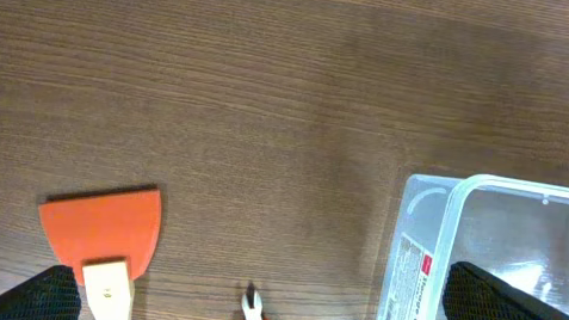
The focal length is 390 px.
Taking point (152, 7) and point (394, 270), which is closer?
point (152, 7)

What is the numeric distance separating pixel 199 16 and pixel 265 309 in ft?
0.832

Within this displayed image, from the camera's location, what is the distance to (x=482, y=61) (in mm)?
339

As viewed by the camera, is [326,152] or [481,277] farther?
[326,152]

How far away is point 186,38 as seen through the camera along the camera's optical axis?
0.312 meters

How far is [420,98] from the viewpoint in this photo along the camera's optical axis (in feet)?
1.102

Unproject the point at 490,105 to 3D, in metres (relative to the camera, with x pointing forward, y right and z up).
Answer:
(0.343, 0.179, 0.047)

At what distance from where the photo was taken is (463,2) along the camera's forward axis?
0.333m

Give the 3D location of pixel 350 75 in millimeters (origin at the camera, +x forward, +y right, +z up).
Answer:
(328, 55, 71)

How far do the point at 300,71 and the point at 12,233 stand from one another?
27.4 centimetres

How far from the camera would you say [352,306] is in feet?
1.130

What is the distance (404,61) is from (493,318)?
0.931 feet

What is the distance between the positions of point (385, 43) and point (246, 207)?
182 mm

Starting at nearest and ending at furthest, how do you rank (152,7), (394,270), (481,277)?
(481,277), (152,7), (394,270)

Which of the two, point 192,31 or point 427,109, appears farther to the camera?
point 427,109

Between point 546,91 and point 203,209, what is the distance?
1.037 feet

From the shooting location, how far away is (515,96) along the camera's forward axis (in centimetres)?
34.4

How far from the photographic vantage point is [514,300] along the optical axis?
0.075 m

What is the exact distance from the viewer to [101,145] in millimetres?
311

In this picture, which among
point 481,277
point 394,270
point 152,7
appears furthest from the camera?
point 394,270

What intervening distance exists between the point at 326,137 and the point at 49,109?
23.0cm

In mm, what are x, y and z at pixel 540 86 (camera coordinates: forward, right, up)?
(346, 224, 64)

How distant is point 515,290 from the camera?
79 millimetres
